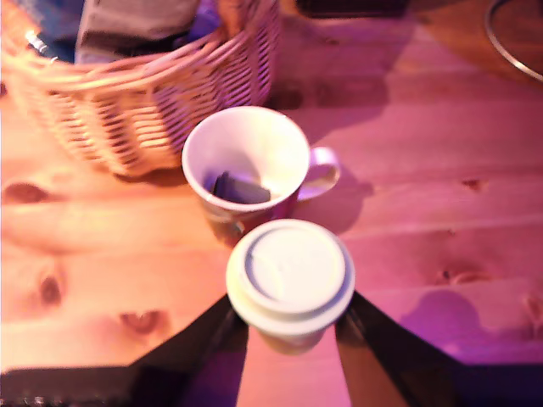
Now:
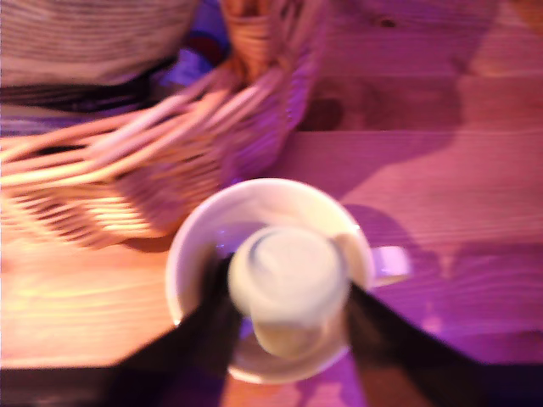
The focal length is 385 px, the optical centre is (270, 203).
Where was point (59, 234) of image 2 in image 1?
[112, 144]
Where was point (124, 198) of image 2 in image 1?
[156, 108]
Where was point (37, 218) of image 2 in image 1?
[103, 124]
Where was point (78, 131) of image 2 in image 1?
[134, 61]
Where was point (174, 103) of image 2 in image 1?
[187, 48]
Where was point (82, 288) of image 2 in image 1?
[117, 210]
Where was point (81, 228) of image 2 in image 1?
[126, 141]
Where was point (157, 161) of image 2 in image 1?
[177, 81]
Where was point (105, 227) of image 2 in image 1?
[141, 143]
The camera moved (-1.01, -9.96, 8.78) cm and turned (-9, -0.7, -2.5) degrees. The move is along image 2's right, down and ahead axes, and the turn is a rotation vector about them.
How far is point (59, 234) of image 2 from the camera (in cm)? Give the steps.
Same point in image 1: (112, 144)
Lens distortion: small
Corrected for the turn = (112, 144) rotated by (9, 0.7, 2.5) degrees = (116, 73)
Parallax in y = 73 − 234 = -161 px
Pixels from centre = 73 − 203 = -130 px
Depth = (focal length × move down − pixels from centre × move ahead) ÷ parallax = (385 × (-9.96) − (-130) × 8.78) ÷ (-161) = (-3834.6 − (-1141.4)) ÷ (-161) = -2693.2 ÷ (-161) = 16.7 cm
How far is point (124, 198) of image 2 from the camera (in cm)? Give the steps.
Same point in image 1: (156, 108)
Lens distortion: small
Corrected for the turn = (156, 108) rotated by (9, 0.7, 2.5) degrees = (161, 36)
Parallax in y = 36 − 198 = -162 px
Pixels from centre = 36 − 203 = -167 px
Depth = (focal length × move down − pixels from centre × move ahead) ÷ parallax = (385 × (-9.96) − (-167) × 8.78) ÷ (-162) = (-3834.6 − (-1466.26)) ÷ (-162) = -2368.34 ÷ (-162) = 14.6 cm
